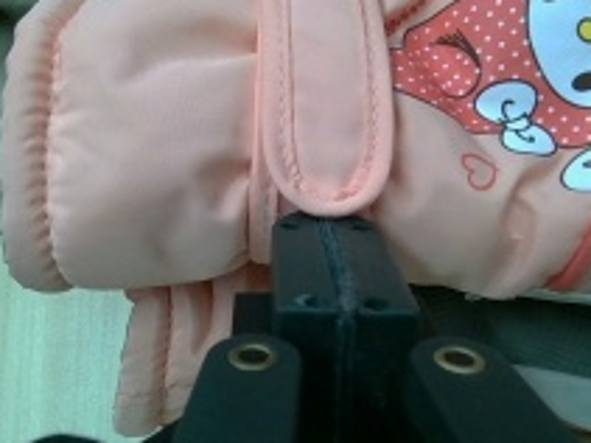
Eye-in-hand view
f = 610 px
Question: What is the direct line distance between the spot at (505, 197) and the spot at (197, 178), in centimeters?
Answer: approx 5.4 cm

Question: What is the direct line distance between the spot at (21, 298) and the spot at (513, 217), in centimeters?
Answer: approx 16.9 cm

Question: What is the direct line distance between the spot at (121, 74) and the spot at (203, 200), in centimeters?
Answer: approx 2.6 cm

Question: Is the spot at (505, 197) nearer the camera than the spot at (21, 298) is? Reply YES or NO.
Answer: YES

Question: How far does the spot at (407, 65) lie from the point of view of this shot, in centimeters?
Answer: Depth: 12.0 cm.

Question: How far away from the viewer does the spot at (203, 200) sit, in centimeters?
Answer: Looks like 10.8 cm.

